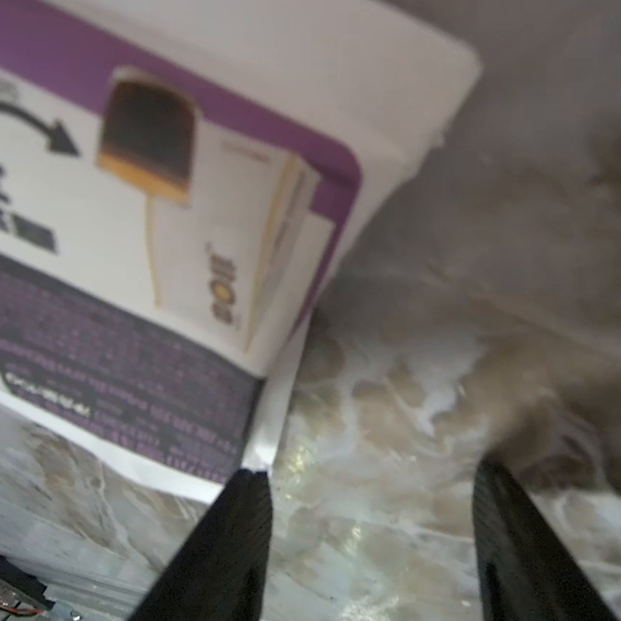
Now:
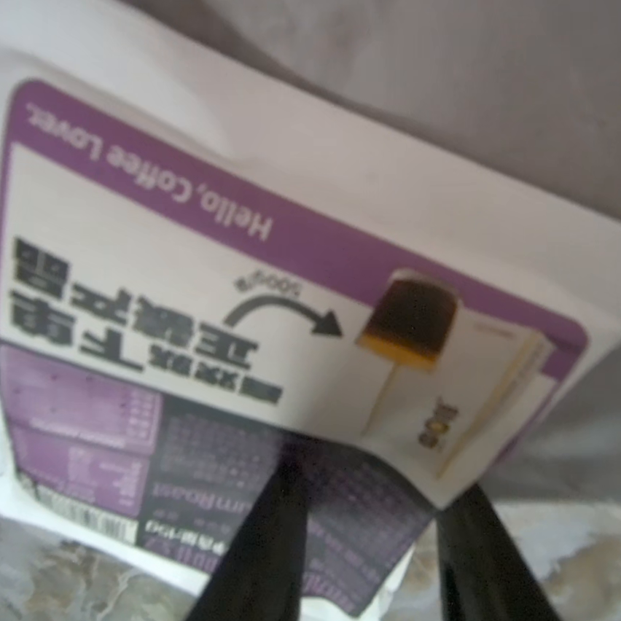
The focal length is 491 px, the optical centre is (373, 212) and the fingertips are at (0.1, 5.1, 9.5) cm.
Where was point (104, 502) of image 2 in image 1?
out of view
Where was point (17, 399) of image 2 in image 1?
out of view
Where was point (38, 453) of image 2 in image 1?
out of view
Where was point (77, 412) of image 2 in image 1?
out of view
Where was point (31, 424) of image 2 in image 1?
out of view
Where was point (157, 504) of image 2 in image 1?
[6, 358]
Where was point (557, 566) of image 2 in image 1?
[460, 389]
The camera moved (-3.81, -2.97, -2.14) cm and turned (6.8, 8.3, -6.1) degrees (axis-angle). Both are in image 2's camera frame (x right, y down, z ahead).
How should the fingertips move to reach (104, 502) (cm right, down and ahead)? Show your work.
Same point in image 1: out of view, so can't triangulate
Depth by eye ~ 10.0 cm
Right of the camera ~ -5.5 cm
Down from the camera ~ 5.5 cm
Offset = (right, down, depth) - fingertips = (-5.5, 5.5, 10.0) - (0.1, 5.1, 9.5) = (-5.6, 0.4, 0.5) cm
Between the fingers? no
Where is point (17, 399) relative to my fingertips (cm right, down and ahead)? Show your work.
Same point in image 1: out of view, so can't triangulate
Depth by eye ~ 8.8 cm
Right of the camera ~ -6.4 cm
Down from the camera ~ 3.1 cm
Offset = (right, down, depth) - fingertips = (-6.4, 3.1, 8.8) - (0.1, 5.1, 9.5) = (-6.5, -2.0, -0.7) cm
Between the fingers? no
